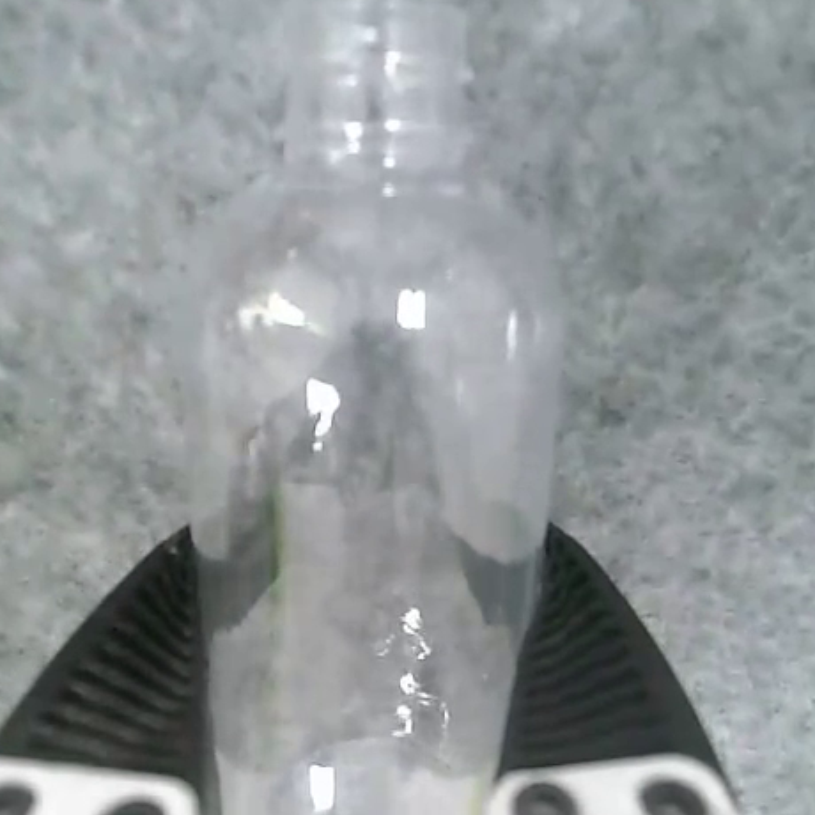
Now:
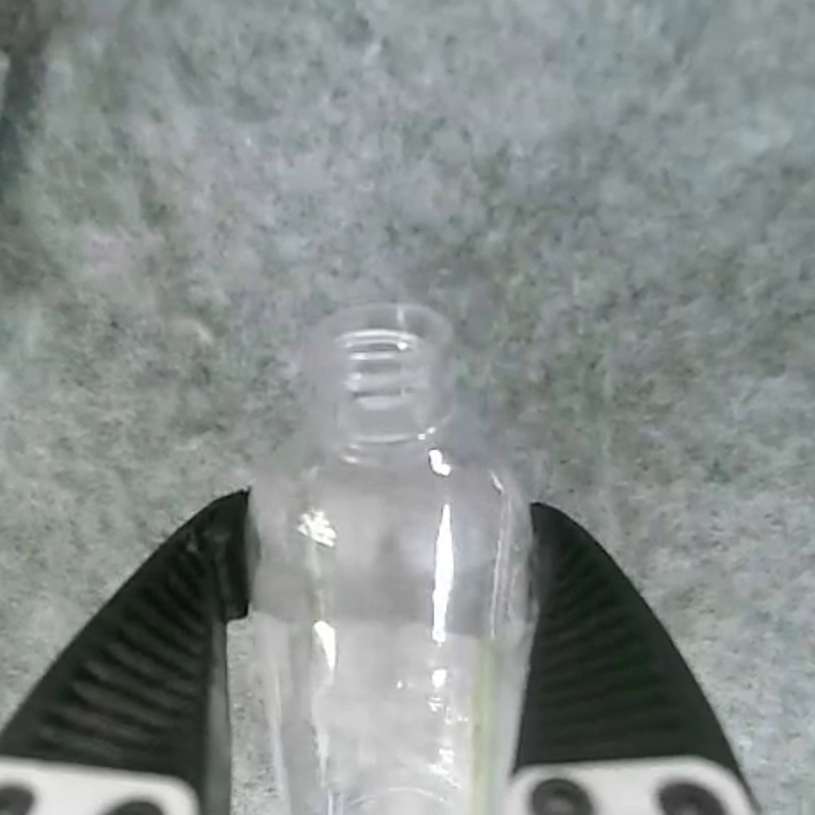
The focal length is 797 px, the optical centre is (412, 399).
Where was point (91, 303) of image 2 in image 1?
out of view
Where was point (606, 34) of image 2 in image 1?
out of view
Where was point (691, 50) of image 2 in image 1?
out of view
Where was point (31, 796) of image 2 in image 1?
on the gripper
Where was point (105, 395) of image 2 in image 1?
out of view
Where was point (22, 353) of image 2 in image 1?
out of view
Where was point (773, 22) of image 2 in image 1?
out of view
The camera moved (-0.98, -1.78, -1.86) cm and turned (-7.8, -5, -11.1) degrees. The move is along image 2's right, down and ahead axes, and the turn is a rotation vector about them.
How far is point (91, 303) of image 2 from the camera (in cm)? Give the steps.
Same point in image 1: out of view, so can't triangulate
Estimated depth ≈ 13.0 cm
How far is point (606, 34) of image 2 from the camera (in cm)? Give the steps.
Same point in image 1: out of view, so can't triangulate
Estimated depth ≈ 10.3 cm
